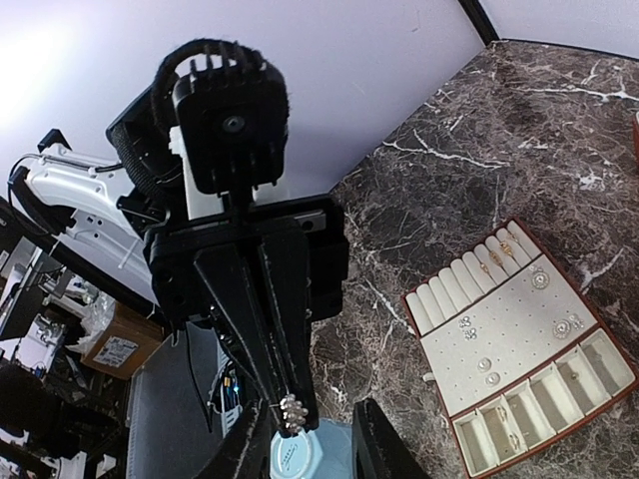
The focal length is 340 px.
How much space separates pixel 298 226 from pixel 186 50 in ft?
0.283

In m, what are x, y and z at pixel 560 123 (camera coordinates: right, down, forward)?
(0.331, -0.155, 0.349)

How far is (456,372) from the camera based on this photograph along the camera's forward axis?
26.8 cm

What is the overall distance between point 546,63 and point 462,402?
0.535 m

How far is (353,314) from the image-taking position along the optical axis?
0.432m

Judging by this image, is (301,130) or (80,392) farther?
(80,392)

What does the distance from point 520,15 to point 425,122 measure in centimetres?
31.0

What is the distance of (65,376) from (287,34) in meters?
3.570

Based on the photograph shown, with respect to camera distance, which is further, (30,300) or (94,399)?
(94,399)

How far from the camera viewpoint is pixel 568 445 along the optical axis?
17.8cm

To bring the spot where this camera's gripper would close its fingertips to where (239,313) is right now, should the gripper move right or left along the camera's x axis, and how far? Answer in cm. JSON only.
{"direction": "left", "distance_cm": 2.7}

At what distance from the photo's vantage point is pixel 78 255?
63.7 centimetres

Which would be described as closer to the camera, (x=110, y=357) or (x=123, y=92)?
(x=123, y=92)

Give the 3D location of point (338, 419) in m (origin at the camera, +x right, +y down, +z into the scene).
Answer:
(0.033, 0.201, 0.348)

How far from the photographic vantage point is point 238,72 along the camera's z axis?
3.76 inches

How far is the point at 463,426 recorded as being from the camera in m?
0.235

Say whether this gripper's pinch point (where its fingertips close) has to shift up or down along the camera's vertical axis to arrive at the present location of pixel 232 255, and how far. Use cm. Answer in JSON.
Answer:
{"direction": "up", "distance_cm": 4.6}

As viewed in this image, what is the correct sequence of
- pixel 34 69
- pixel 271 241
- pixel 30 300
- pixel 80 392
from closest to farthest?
pixel 271 241, pixel 34 69, pixel 30 300, pixel 80 392

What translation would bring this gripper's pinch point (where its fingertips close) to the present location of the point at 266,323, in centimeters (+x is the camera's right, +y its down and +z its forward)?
(-1.7, -2.0, 3.5)

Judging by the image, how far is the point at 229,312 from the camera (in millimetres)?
124

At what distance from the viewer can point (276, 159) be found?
0.126 meters

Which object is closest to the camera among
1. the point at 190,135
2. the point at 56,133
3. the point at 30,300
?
the point at 190,135

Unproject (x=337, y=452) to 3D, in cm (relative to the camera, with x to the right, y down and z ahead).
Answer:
(2.1, 16.1, 22.5)

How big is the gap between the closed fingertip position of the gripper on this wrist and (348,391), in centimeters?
30.0

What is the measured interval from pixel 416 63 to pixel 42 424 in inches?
110.67

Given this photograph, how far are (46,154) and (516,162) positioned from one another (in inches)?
22.83

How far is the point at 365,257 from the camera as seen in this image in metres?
0.480
